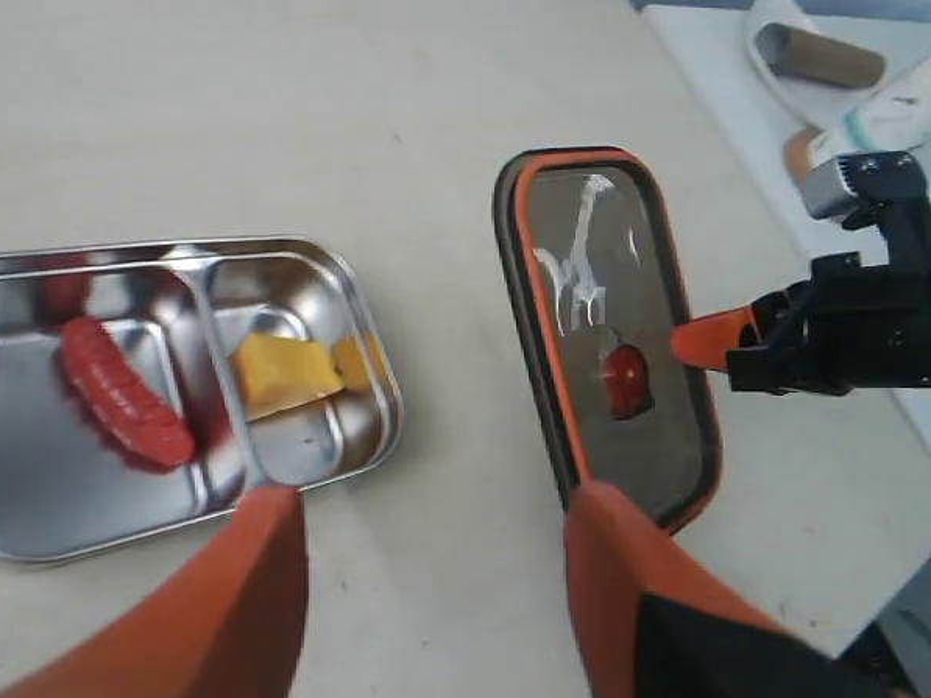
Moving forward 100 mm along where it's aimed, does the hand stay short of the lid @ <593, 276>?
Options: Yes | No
Yes
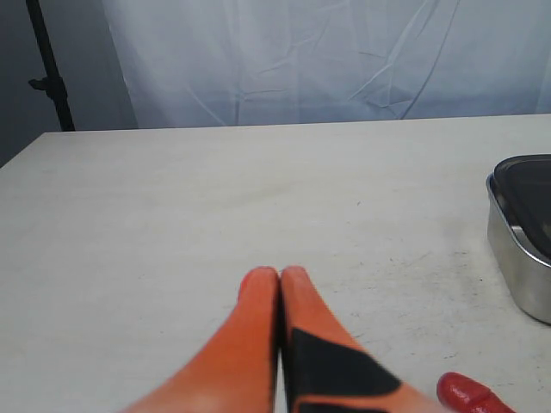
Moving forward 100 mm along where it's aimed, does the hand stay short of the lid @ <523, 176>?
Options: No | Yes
Yes
